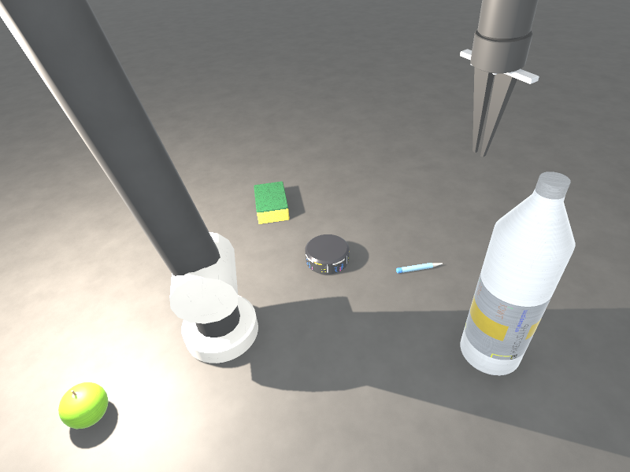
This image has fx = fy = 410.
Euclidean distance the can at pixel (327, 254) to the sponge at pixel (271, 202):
21.0 cm.
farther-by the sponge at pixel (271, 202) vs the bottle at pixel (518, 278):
42.5 cm.
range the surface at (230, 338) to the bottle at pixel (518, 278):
41.6 cm.
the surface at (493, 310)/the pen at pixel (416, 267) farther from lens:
The pen at pixel (416, 267).
